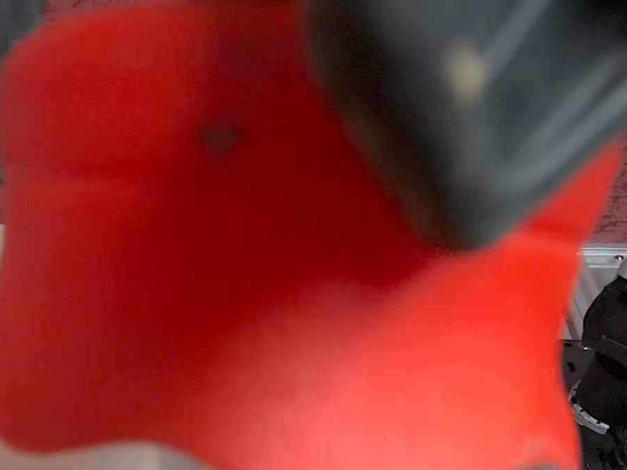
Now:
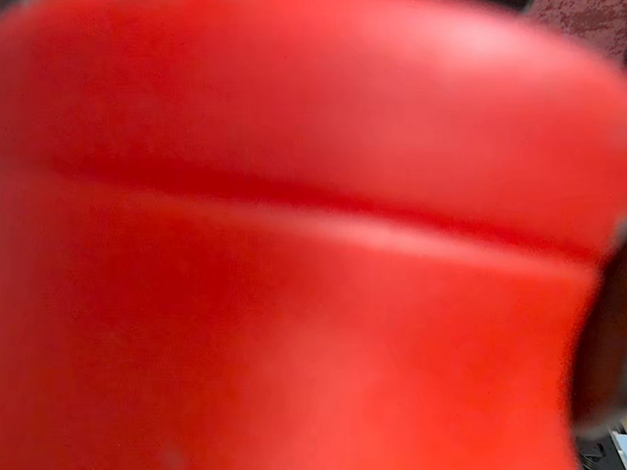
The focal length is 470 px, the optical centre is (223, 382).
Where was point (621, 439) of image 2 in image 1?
out of view
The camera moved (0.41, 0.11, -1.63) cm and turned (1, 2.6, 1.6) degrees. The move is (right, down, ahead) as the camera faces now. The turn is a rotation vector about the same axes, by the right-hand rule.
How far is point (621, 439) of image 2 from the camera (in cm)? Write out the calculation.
In image 1: out of view, so can't triangulate
Depth by eye ≈ 47.0 cm
